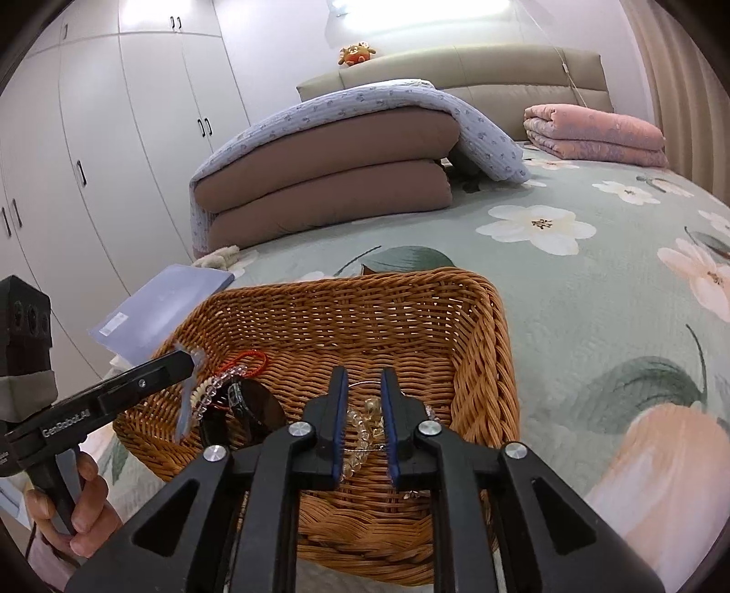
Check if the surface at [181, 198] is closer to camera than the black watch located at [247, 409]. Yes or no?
no
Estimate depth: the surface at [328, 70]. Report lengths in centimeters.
132.4 cm
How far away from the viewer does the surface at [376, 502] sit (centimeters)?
12.7 cm
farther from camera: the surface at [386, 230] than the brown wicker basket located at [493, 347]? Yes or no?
yes
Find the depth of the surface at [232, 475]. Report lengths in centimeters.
6.1 cm
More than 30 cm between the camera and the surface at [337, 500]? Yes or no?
no
